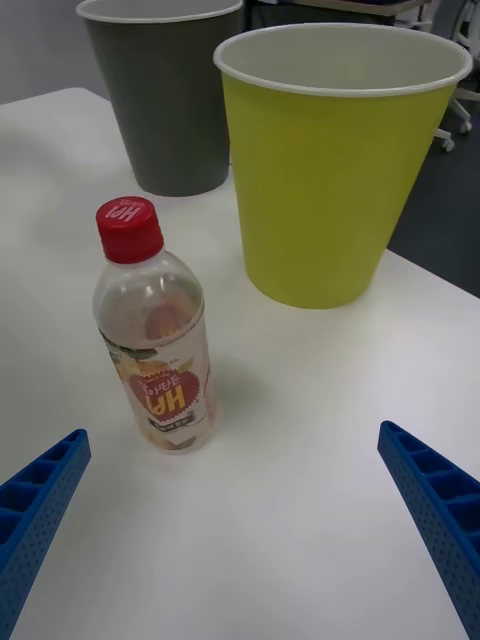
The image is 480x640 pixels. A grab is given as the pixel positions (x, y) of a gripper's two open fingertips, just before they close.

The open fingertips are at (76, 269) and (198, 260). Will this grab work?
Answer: Yes

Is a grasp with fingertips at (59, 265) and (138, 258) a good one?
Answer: No

